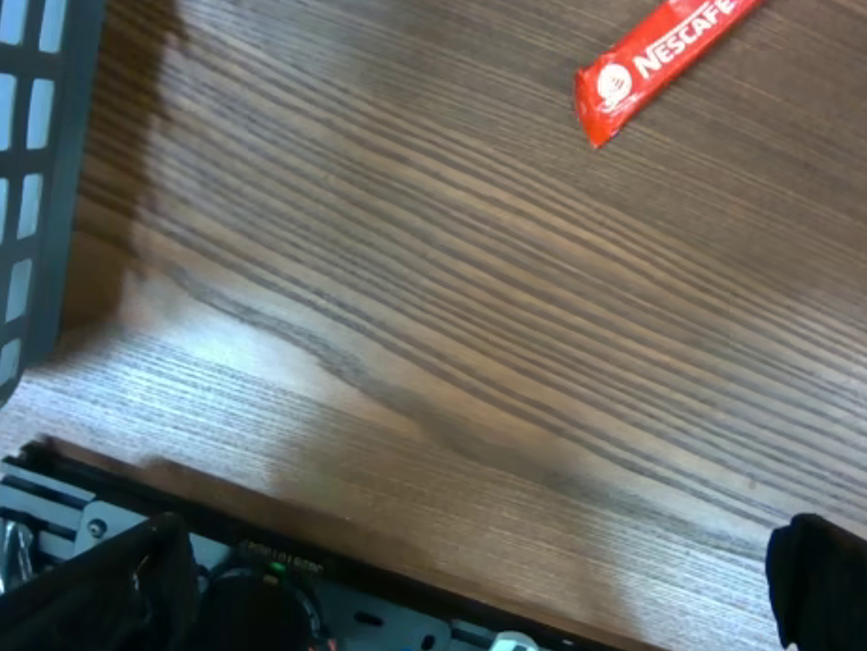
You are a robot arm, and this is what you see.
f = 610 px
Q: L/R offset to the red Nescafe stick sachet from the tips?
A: right: 0.055 m
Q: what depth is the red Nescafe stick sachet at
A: about 0.269 m
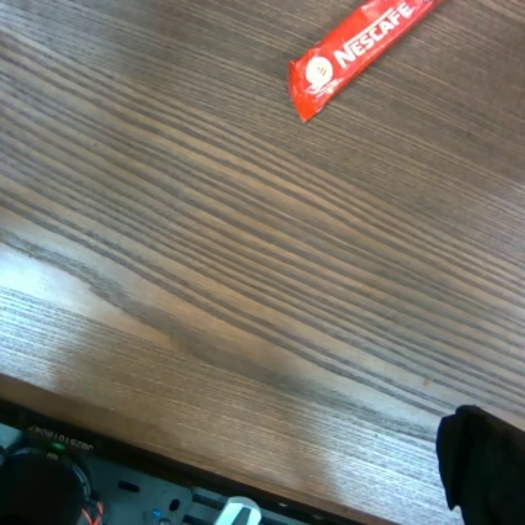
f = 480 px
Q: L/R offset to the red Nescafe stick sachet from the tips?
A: right: 0.066 m
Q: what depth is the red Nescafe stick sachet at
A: about 0.266 m
